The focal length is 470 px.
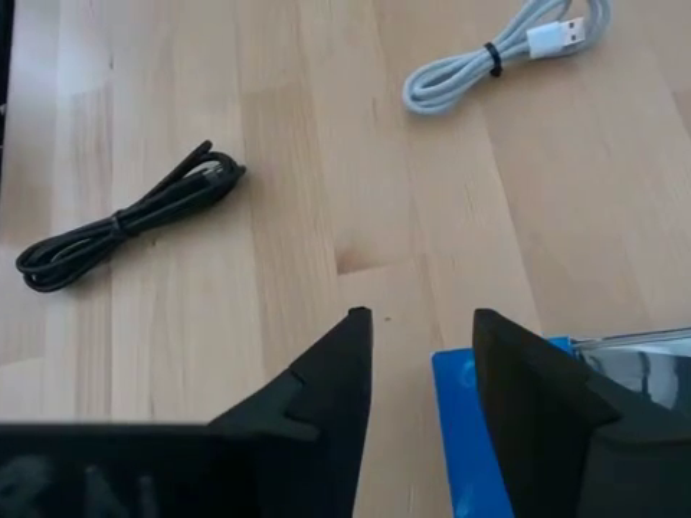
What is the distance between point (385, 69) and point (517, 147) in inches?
3.44

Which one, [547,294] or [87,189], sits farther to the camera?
[87,189]

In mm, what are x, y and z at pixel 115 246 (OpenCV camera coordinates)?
(-128, -7, 273)

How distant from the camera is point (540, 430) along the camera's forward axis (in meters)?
0.071

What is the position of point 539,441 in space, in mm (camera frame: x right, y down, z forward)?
(31, 29, 71)

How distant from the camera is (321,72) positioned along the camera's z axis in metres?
0.271

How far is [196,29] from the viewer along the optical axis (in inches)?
11.98

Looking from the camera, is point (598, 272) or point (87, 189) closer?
point (598, 272)

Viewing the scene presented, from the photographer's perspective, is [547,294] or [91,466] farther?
[547,294]

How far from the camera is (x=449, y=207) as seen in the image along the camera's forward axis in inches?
9.11

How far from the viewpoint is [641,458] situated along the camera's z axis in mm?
48

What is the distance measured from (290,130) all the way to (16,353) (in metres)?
0.198

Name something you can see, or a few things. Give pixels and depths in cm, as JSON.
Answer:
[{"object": "blue retail box", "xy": [465, 432], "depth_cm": 14.1}]

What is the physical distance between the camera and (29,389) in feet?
0.872

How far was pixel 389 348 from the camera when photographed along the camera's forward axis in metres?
0.221

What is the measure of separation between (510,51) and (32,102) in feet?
0.994

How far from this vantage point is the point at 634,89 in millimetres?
223

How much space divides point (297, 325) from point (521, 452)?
16.7cm
